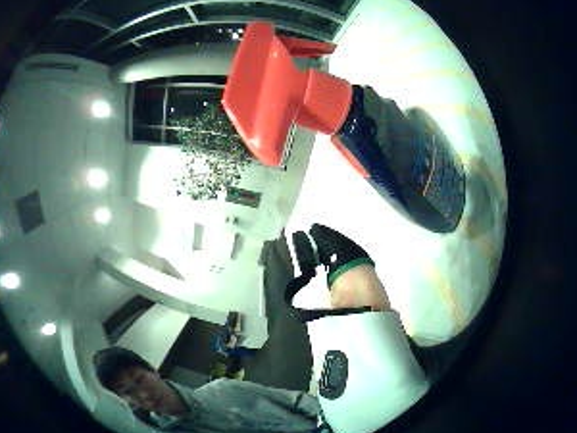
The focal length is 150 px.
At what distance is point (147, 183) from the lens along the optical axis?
235.6cm

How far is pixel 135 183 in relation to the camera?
2.26 m

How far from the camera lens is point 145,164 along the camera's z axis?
2.21 m

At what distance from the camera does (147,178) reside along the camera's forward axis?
2.32 metres

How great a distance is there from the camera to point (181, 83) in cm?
181.3
